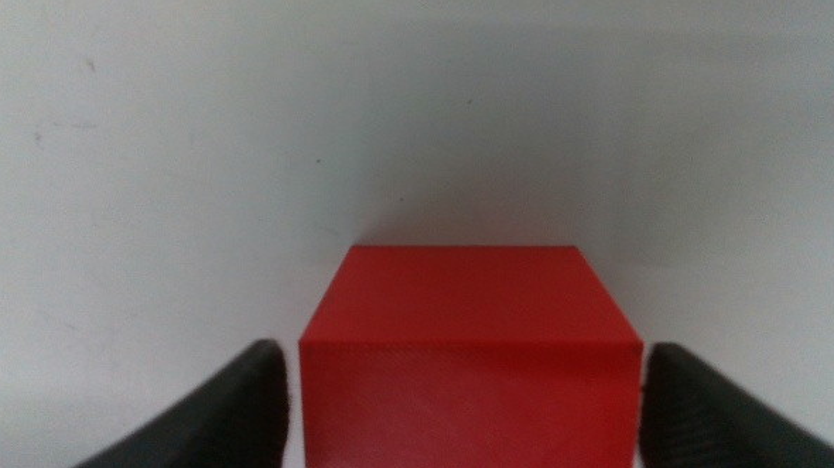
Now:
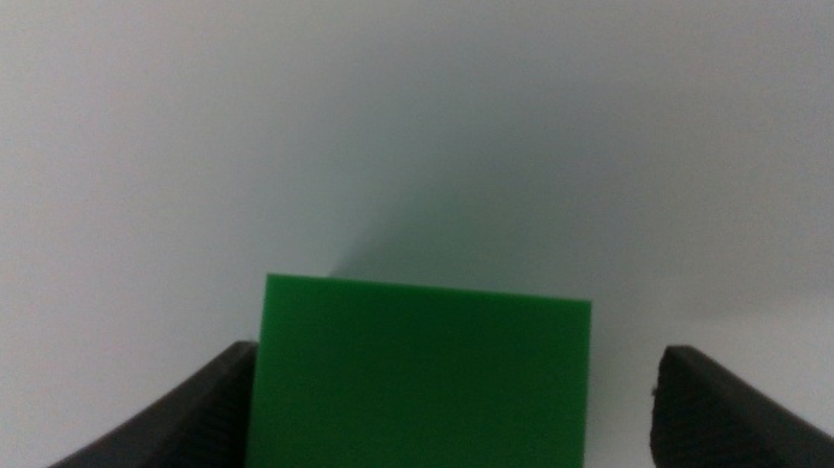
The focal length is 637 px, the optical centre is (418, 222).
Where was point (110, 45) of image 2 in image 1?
out of view
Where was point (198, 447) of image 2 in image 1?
on the gripper
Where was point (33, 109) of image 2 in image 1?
out of view
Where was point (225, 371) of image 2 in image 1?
on the gripper
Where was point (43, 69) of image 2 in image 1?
out of view
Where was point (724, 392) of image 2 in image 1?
on the gripper
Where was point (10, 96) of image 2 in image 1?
out of view
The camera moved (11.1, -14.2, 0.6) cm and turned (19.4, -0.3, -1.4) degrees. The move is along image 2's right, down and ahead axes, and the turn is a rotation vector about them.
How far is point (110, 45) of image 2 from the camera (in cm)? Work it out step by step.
Match in image 1: out of view, so can't triangulate
Depth by eye ≈ 15.8 cm
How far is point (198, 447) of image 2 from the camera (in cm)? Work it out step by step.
Match in image 1: it moves with the camera, so can't triangulate
Depth by eye ≈ 8.9 cm
